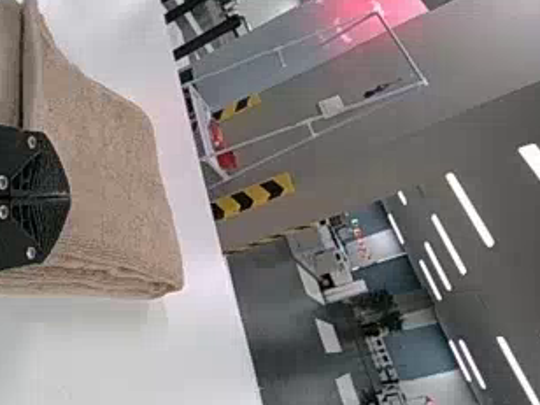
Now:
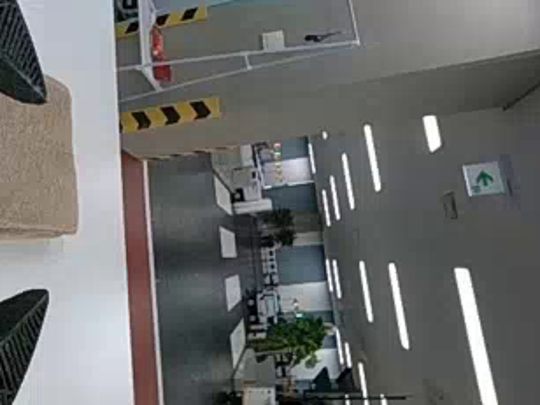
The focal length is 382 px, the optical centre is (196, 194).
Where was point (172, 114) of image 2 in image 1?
[244, 200]
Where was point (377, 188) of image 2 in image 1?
[489, 243]
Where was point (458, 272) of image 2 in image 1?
out of view
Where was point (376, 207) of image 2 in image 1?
[494, 266]
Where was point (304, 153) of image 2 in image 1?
[385, 225]
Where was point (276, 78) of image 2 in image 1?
[344, 140]
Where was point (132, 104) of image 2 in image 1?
hidden
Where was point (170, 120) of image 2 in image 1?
[244, 205]
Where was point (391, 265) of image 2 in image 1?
out of view
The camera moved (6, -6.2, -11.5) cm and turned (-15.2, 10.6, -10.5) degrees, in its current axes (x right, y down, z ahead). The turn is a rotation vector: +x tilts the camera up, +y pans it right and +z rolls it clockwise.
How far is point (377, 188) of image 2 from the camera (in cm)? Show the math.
Match in image 1: (489, 243)
Lens distortion: small
Corrected for the turn = (489, 243) rotated by (15.2, -10.6, 10.5) degrees = (384, 182)
Shift in x = 384 - 377 = 7 px, too small to triangulate
Depth by eye ≈ 621.9 cm
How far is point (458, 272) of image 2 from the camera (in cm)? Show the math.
Match in image 1: out of view, so can't triangulate
Depth by eye ≈ 361.6 cm
